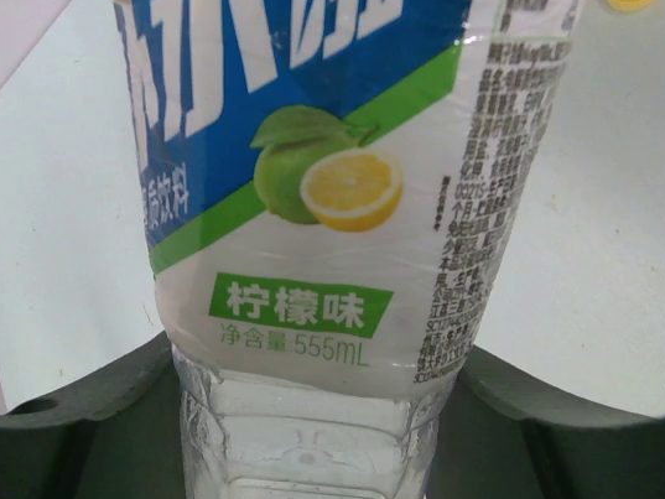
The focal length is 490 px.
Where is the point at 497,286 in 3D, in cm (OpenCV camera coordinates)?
(10.7, 2.4, 31.8)

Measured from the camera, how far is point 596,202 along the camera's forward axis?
29.8 cm

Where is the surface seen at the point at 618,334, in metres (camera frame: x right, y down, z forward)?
(0.167, 0.050, 0.285)

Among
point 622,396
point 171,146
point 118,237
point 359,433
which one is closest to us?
point 171,146

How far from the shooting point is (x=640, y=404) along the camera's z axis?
0.907 ft

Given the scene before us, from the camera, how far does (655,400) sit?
27.4cm

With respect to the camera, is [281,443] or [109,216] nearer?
[281,443]

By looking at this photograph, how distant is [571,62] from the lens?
31.3 cm

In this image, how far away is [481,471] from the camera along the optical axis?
0.258 ft

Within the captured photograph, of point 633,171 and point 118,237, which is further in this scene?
point 118,237

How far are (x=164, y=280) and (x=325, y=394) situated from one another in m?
0.03

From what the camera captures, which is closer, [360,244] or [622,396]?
[360,244]

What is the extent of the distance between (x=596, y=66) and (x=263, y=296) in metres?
0.31

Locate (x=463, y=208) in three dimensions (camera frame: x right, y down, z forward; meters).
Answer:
(0.018, -0.006, 0.069)

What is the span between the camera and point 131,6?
0.201 feet

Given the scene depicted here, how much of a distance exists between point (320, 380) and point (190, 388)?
0.088ft

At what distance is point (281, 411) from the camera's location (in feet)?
0.28

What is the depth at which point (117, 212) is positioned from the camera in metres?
0.48

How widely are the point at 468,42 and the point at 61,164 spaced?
57.9 cm

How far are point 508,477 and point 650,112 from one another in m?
0.30

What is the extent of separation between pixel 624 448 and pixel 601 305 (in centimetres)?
28.1

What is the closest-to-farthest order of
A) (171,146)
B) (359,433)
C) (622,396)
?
(171,146) < (359,433) < (622,396)

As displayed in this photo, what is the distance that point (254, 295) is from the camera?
0.07 metres
